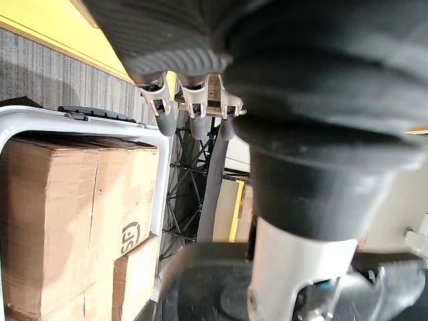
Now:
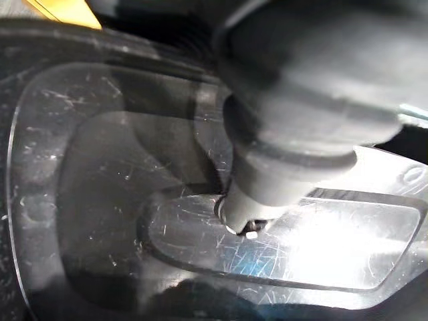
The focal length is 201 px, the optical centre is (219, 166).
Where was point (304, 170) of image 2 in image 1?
moved
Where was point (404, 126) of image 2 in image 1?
out of view
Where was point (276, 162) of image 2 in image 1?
moved
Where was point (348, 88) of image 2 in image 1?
moved
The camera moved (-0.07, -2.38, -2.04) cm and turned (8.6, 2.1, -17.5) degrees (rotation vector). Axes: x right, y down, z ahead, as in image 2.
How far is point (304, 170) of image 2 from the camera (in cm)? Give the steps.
In image 1: it moved, so can't triangulate
Depth by eye: about 6.2 cm
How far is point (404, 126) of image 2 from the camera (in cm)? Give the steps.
In image 1: out of view, so can't triangulate
Depth by eye: about 11.3 cm
